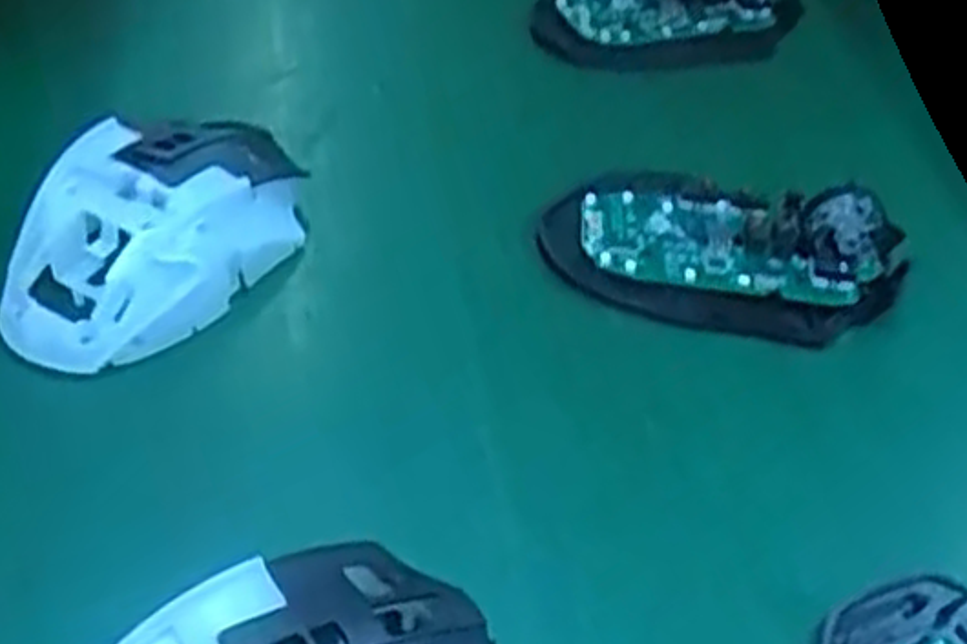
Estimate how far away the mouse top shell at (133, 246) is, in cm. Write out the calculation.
Edge pixels: (14, 246), (304, 246)
Physical size ≈ 9.1 cm
Size in the image = 304 − 14 = 290 px
Focal length ≈ 1190 px
Distance = focal length × physical size ÷ size in the image = 1190 × 9.1 ÷ 290 = 37.3 cm
